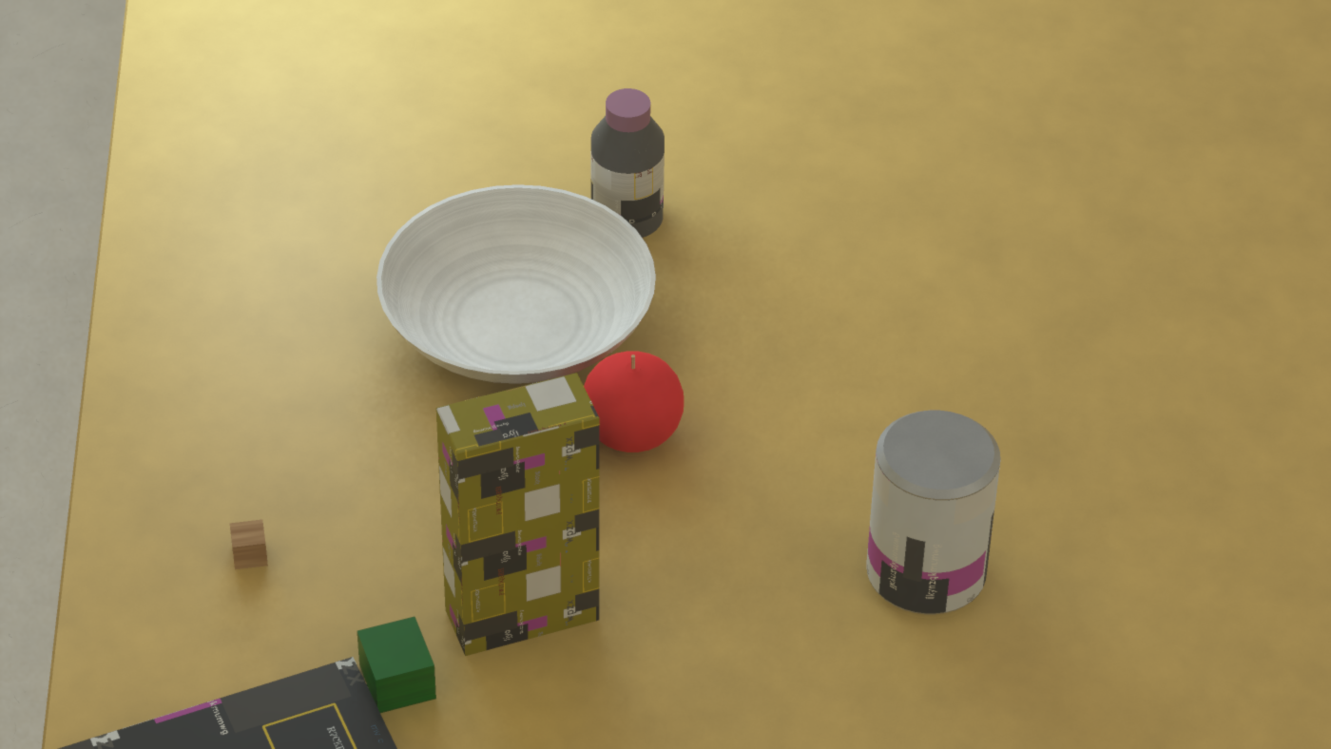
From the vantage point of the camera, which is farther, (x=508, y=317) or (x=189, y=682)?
(x=508, y=317)

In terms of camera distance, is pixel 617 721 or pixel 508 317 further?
pixel 508 317

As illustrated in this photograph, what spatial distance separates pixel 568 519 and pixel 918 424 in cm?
22.0

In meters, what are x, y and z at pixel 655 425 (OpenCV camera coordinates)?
(-0.006, 0.032, 2.126)

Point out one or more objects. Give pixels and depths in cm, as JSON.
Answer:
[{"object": "box", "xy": [520, 512], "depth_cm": 196.7}]

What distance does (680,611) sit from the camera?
2065 mm

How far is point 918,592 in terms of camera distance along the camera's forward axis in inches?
80.65

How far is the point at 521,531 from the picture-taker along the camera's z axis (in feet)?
6.490

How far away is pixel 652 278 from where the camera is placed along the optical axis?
2.215 m

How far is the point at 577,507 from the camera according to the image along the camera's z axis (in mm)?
1981

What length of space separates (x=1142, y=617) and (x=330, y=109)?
70.8 cm

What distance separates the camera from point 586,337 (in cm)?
222.9

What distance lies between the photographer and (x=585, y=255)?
227.0 centimetres

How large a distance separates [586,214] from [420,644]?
39.0cm

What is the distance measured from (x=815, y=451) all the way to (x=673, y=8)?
462mm

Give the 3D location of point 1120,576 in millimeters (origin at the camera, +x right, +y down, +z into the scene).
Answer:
(281, 125, 2091)

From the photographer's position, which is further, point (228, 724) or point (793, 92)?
point (793, 92)

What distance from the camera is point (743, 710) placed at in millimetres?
2010
